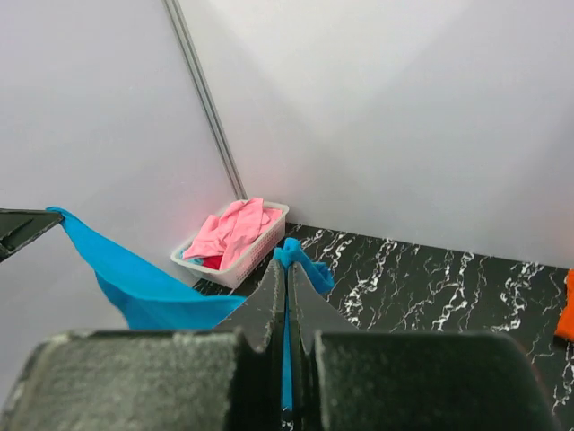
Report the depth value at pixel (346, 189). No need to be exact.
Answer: 1.04m
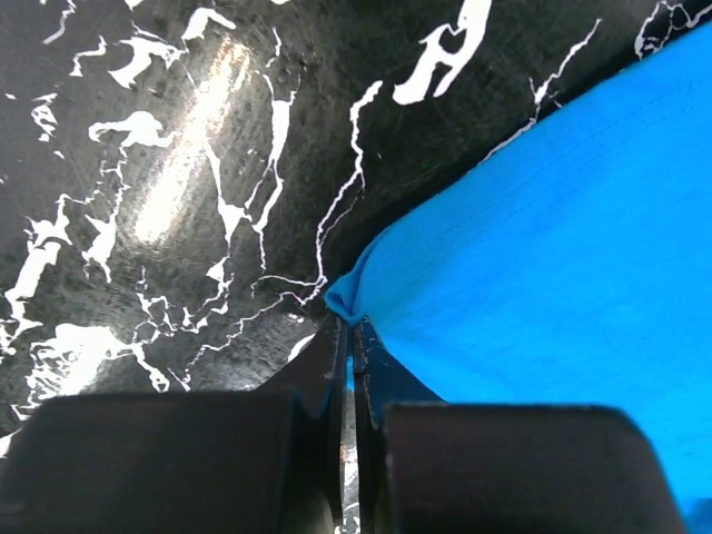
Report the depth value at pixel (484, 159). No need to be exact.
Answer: 0.13m
